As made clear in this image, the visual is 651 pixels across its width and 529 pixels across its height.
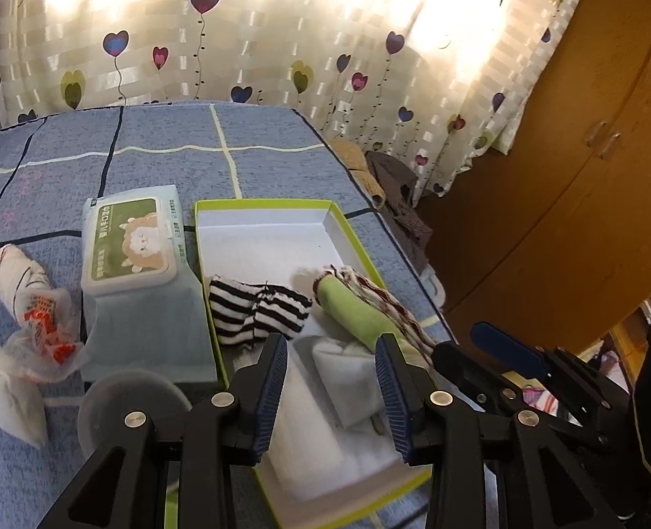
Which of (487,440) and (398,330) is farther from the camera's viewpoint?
(398,330)

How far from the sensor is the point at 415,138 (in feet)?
2.727

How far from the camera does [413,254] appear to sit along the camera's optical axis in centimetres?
83.5

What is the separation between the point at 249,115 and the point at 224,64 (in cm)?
14.9

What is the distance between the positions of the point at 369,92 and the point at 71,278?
0.755 meters

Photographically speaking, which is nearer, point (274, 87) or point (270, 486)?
point (270, 486)

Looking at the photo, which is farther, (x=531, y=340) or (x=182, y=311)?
(x=531, y=340)

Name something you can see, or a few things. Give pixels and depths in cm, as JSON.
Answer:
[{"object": "box", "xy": [252, 206], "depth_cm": 28.9}]

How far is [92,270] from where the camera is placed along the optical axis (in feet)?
0.459

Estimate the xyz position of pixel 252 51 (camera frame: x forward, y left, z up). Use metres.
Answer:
(0.459, 0.141, 0.413)

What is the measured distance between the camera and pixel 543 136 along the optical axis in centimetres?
65.6

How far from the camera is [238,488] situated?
0.497 feet

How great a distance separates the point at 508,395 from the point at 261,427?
10.6 centimetres

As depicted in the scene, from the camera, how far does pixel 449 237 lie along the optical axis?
1017 millimetres

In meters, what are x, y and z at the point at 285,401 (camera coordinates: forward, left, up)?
(0.183, 0.027, -0.091)

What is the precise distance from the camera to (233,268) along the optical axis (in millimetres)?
264

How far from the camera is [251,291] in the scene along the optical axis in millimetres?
212

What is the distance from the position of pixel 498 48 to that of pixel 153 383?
96.6cm
